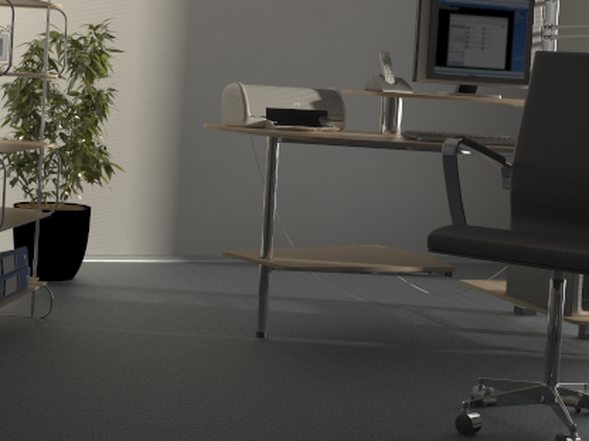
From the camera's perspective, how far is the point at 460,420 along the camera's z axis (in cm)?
339

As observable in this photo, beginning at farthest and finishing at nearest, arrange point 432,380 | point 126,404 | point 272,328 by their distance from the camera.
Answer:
point 272,328
point 432,380
point 126,404

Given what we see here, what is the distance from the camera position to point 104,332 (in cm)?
437

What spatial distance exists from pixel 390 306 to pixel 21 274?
1632 millimetres

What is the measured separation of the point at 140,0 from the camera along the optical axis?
5.89m

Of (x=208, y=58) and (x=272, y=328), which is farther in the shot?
(x=208, y=58)

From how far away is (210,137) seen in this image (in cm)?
610

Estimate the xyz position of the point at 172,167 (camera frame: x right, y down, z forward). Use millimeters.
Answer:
(-591, -257, 6052)

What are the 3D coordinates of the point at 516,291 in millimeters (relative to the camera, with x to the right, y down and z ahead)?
(843, 269, 4814)

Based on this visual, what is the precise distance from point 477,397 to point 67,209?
2.29 m

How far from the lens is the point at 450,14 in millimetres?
4697

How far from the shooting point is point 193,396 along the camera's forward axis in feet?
11.8

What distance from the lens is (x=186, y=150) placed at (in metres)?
6.07

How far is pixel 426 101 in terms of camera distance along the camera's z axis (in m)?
6.50

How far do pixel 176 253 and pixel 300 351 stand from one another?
1.95 m

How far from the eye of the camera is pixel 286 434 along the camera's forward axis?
3.28 metres

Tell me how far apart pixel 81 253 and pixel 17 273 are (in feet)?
3.59

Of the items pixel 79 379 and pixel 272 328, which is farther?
pixel 272 328

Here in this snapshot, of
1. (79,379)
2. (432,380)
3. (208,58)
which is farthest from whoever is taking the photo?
(208,58)

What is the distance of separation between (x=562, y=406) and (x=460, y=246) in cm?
51

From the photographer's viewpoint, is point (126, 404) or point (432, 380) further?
point (432, 380)

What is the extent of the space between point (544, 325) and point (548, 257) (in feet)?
6.40

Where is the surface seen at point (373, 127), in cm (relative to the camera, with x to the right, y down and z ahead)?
(40, -48, 641)
